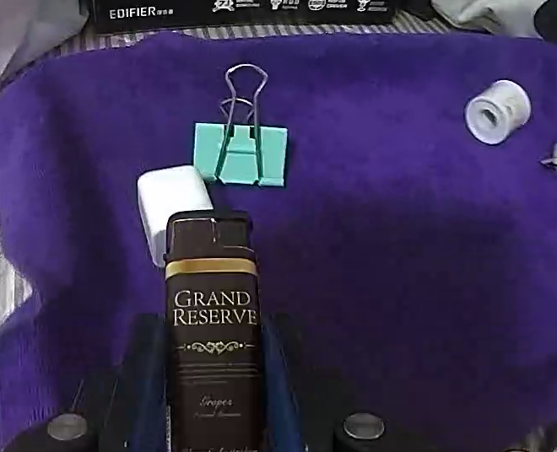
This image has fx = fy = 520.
<question>Determine whether the spot at column 56, row 147 is located at a distance greater than 0.45 m from the camera. Reply YES or NO.</question>
<answer>NO</answer>
<question>Check whether the spot at column 527, row 360 lies at a greater depth than the spot at column 192, row 399. Reply YES or NO.</question>
<answer>YES</answer>
<question>Okay, how far behind the spot at column 263, row 317 does the spot at column 136, row 206 sit, in metres? Round it. Leave out the unit.</question>
<answer>0.09</answer>
<question>Please report the distance between the lens and the spot at column 240, row 52. I need it in metres. Round it. Leave out the unit.</question>
<answer>0.25</answer>
